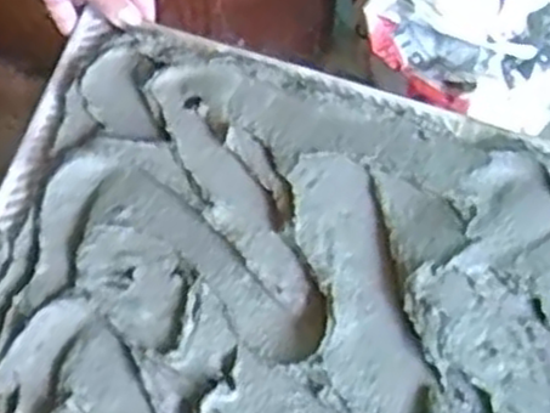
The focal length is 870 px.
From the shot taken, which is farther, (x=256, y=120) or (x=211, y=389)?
(x=256, y=120)

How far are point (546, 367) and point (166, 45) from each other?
1.128 ft

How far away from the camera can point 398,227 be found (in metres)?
0.593

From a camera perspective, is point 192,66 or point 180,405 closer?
point 180,405

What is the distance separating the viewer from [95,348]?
1.897 ft

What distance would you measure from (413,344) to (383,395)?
39 millimetres

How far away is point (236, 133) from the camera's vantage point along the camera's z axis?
615mm

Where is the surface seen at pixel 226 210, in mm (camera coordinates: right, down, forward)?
(-33, 2, 602)

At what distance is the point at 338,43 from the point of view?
3.323 ft

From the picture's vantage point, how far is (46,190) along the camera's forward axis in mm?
603

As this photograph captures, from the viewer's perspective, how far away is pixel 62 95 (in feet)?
2.050

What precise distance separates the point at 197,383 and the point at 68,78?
240 mm

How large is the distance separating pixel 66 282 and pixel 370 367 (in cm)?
20.6

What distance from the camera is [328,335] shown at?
56.7 centimetres

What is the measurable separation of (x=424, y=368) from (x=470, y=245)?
0.085 meters

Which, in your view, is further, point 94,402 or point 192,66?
point 192,66

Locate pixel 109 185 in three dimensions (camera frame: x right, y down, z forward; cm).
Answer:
(-11.4, -1.6, 60.7)

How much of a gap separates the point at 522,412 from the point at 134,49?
0.365 m

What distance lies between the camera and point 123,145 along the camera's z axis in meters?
0.609

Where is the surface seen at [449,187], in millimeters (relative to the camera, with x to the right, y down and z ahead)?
(121, -14, 602)

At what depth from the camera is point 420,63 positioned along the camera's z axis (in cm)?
77.5
